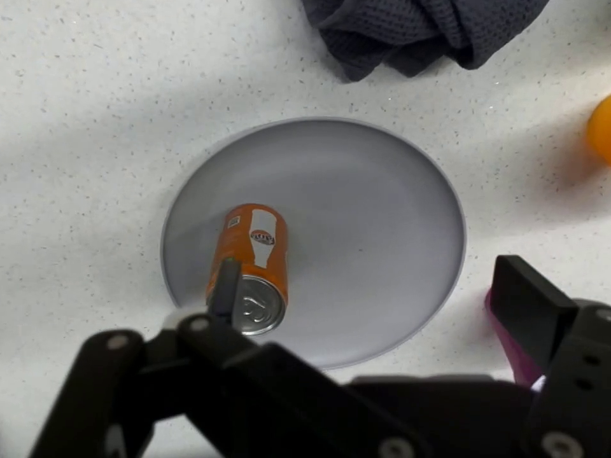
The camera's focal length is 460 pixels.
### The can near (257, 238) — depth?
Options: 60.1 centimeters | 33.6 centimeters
33.6 centimeters

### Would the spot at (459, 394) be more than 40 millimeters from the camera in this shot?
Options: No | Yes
Yes

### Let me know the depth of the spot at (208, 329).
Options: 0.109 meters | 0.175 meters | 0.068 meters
0.109 meters

